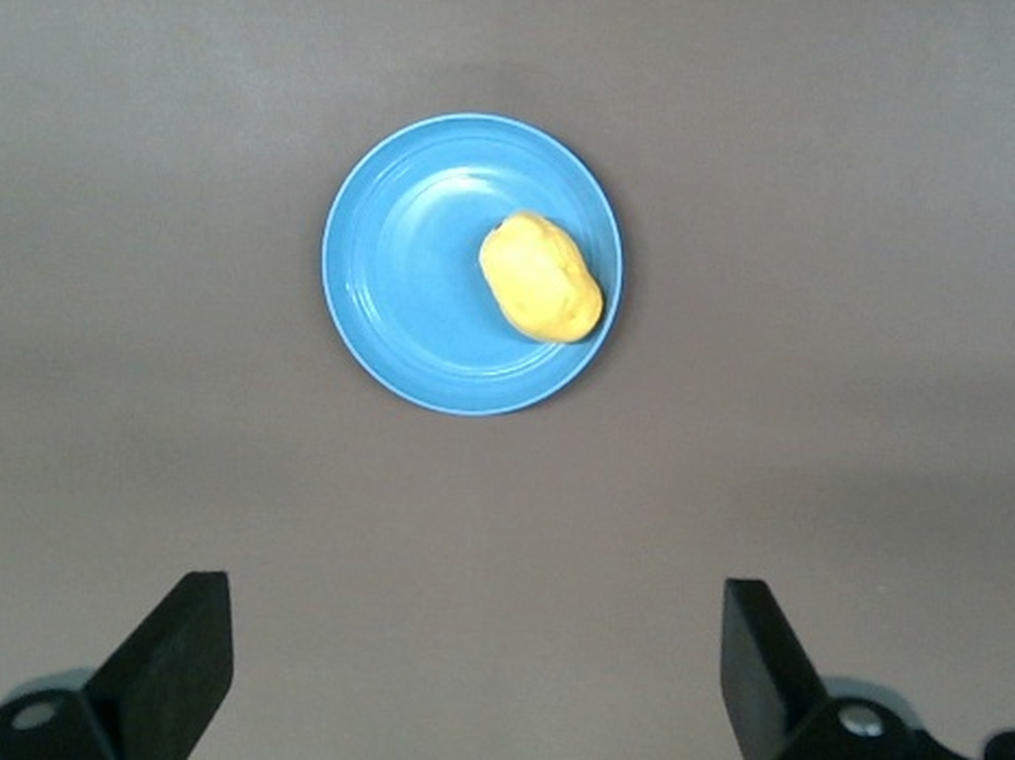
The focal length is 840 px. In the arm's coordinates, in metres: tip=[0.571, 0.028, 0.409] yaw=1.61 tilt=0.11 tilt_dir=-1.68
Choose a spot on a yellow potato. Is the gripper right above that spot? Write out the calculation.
Yellow potato: pixel (546, 291)
Spot straight below the gripper: (580, 324)
Offset right in the picture ≈ -0.020 m
Offset up in the picture ≈ 0.022 m
Picture right, in the arm's axes = (cos(yaw), sin(yaw)) = (cos(1.61), sin(1.61)) = (-0.039, 0.999)
Picture up, in the arm's axes = (-sin(yaw), cos(yaw)) = (-0.999, -0.039)
Move = offset right · picture right + offset up · picture up = -0.020 · (-0.039, 0.999) + 0.022 · (-0.999, -0.039) = (-0.021, -0.021) m
Goal = tip + move = (0.571, 0.028) + (-0.021, -0.021) = (0.550, 0.007) m
Length of the move = √((-0.021)² + (-0.021)²) = 0.030 m
Lined up (within 0.02 m)? 0.030 ≥ 0.02, so no
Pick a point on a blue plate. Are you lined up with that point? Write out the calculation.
Blue plate: pixel (412, 306)
Spot straight below the gripper: (580, 324)
Offset right in the picture ≈ -0.116 m
Offset up in the picture ≈ 0.008 m
Picture right, in the arm's axes = (cos(yaw), sin(yaw)) = (cos(1.61), sin(1.61)) = (-0.039, 0.999)
Picture up, in the arm's axes = (-sin(yaw), cos(yaw)) = (-0.999, -0.039)
Move = offset right · picture right + offset up · picture up = -0.116 · (-0.039, 0.999) + 0.008 · (-0.999, -0.039) = (-0.003, -0.116) m
Goal = tip + move = (0.571, 0.028) + (-0.003, -0.116) = (0.568, -0.088) m
Length of the move = √((-0.003)² + (-0.116)²) = 0.116 m
Lined up (within 0.02 m)? 0.116 ≥ 0.02, so no
